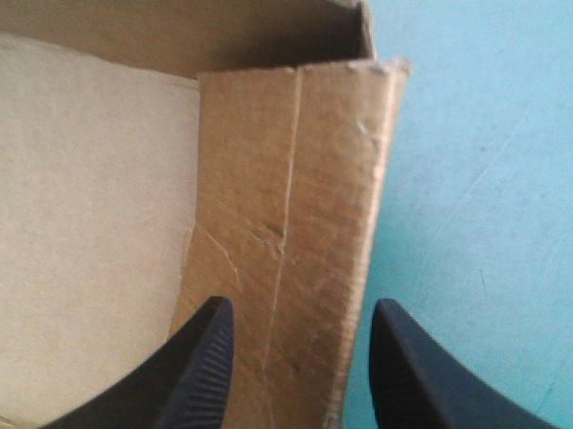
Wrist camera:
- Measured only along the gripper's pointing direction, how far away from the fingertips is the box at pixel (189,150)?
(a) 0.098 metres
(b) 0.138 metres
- (a)
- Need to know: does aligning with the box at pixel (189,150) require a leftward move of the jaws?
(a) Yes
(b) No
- (a)
